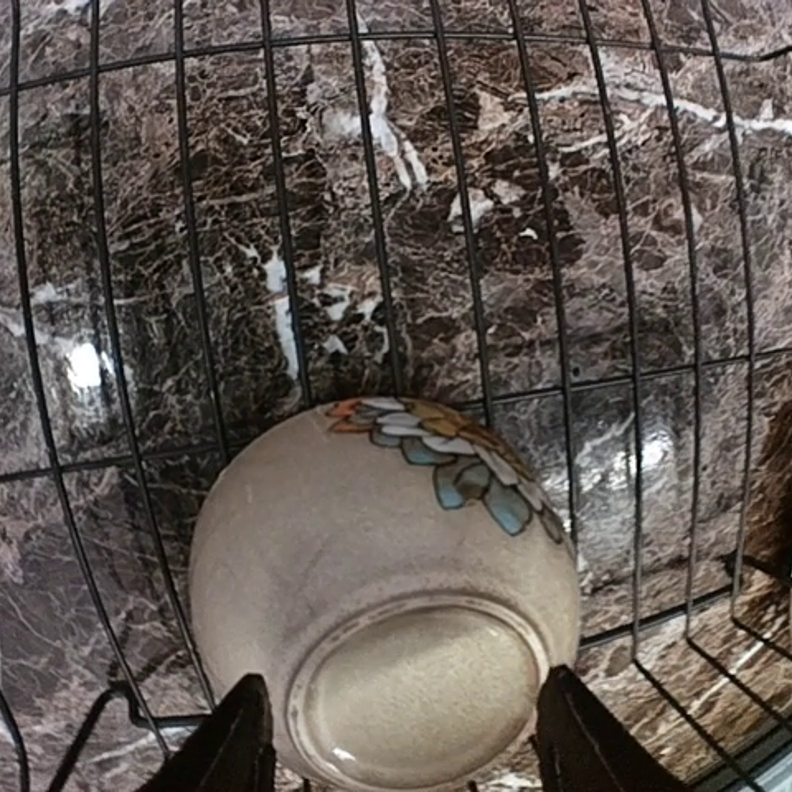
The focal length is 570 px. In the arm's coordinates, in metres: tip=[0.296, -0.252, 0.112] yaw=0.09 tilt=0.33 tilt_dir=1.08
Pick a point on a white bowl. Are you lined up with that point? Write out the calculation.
White bowl: pixel (383, 568)
Where the gripper would land: (397, 669)
Error right in the picture ≈ -0.001 m
Error up in the picture ≈ 0.019 m
Picture right, in the arm's axes = (cos(yaw), sin(yaw)) = (cos(0.09), sin(0.09)) = (0.996, 0.090)
Picture up, in the arm's axes = (-sin(yaw), cos(yaw)) = (-0.090, 0.996)
Move = error right × picture right + error up × picture up = -0.001 × (0.996, 0.090) + 0.019 × (-0.090, 0.996) = (-0.003, 0.019) m
Target = tip + move = (0.296, -0.252) + (-0.003, 0.019) = (0.293, -0.233) m
Length of the move = √((-0.003)² + 0.019²) = 0.019 m
Lined up (within 0.02 m)? 0.019 < 0.02, so yes
